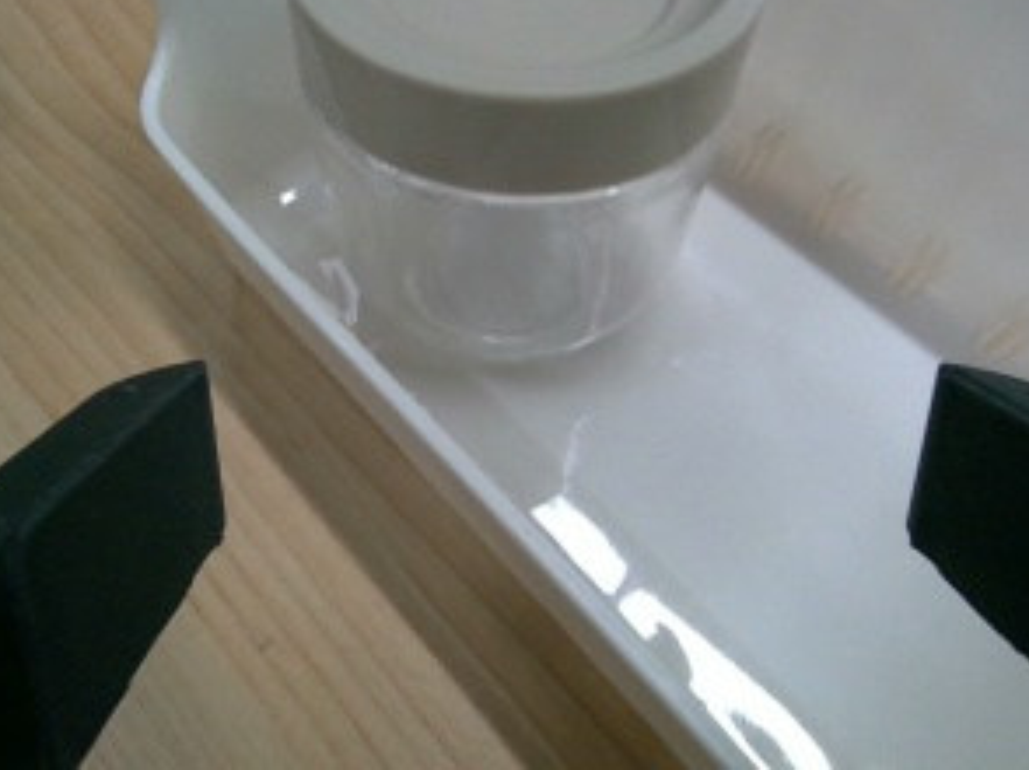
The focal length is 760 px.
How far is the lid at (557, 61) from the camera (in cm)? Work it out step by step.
Real span ≈ 6.9 cm
Opposite edges: (299, 61), (740, 61)
Span in pixels = 740 - 299 = 441 px
Distance = focal length × real span / span in pixels = 760 × 6.9 / 441 = 11.9 cm
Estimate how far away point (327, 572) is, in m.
0.160
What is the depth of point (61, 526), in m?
0.061
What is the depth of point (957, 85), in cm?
16.6
